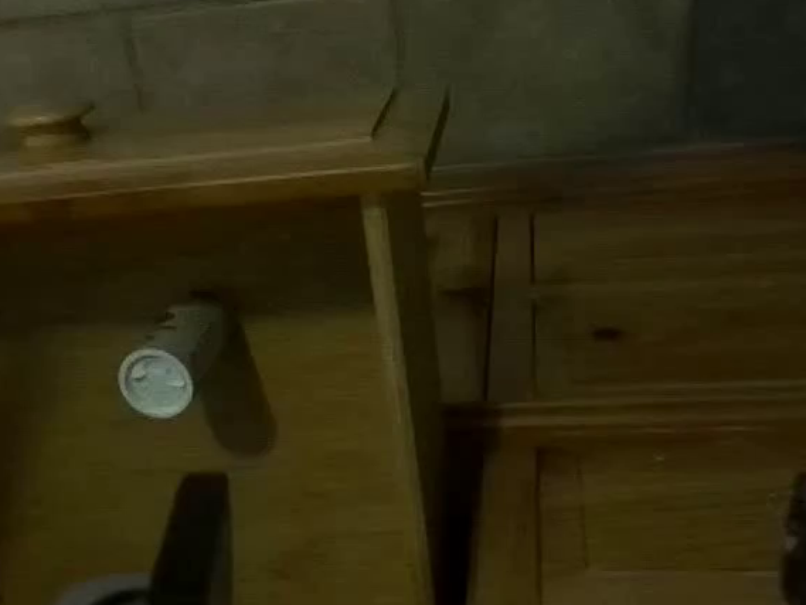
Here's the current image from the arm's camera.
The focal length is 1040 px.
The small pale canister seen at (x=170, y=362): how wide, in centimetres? Close to 3.7 cm.
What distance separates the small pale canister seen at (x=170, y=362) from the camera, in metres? It's roughly 0.534 m from the lens.
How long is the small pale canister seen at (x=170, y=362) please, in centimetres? It's 7.3 cm long.
